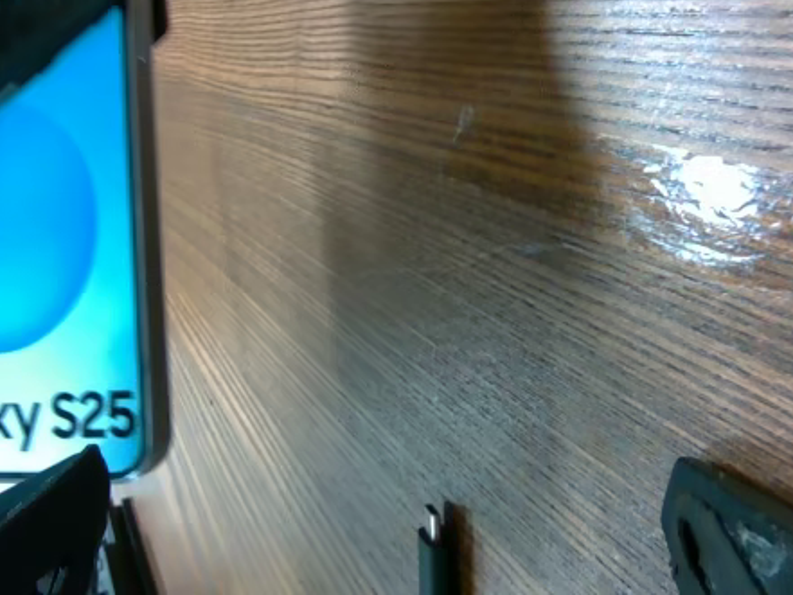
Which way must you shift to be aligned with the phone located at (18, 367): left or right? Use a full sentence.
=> The phone located at (18, 367) is positioned to the gripper's left.
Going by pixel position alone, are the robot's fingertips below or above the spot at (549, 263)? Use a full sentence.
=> In the picture, the robot's fingertips are below the spot at (549, 263).
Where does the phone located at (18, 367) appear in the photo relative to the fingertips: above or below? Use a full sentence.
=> The phone located at (18, 367) appears above the fingertips in the photo.
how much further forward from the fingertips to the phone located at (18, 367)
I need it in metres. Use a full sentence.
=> The phone located at (18, 367) lies ahead of the gripper tips, along the gripper axis, by 0.019 m.
